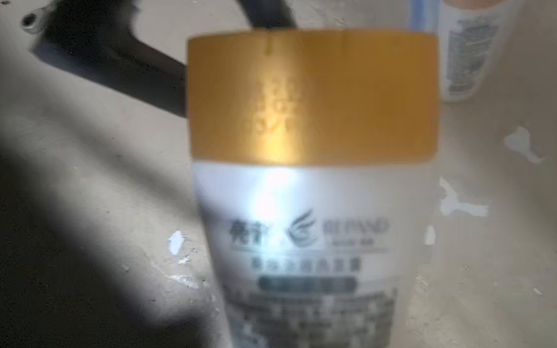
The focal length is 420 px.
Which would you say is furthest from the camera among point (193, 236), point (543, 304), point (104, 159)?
point (104, 159)

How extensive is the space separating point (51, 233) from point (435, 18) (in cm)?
25.8

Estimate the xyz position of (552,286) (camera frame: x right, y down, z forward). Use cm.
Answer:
(18.1, 6.9, 26.3)

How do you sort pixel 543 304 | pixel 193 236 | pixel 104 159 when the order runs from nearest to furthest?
1. pixel 543 304
2. pixel 193 236
3. pixel 104 159

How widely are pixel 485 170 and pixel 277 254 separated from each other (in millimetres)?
282

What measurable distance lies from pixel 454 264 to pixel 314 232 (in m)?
0.26

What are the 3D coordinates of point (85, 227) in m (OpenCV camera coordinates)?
(-0.159, 0.041, 0.363)

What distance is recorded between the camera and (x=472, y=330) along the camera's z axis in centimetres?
26.6

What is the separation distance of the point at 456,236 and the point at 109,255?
0.27m

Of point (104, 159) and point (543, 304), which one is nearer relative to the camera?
point (543, 304)

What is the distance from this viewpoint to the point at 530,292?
0.870 feet

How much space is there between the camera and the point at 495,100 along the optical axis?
1.037ft

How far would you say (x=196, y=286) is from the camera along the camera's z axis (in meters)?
0.32

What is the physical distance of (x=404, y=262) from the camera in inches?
2.61

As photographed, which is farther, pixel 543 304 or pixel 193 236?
pixel 193 236

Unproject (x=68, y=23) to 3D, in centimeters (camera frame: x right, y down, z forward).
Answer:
(-5.2, -3.5, 10.8)

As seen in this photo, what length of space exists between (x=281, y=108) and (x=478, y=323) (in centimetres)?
26.5

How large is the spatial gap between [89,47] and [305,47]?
75 millimetres

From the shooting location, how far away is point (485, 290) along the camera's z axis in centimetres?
27.2

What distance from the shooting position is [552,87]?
0.31 metres

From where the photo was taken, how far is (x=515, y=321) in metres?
0.26

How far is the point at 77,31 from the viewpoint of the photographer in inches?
4.28
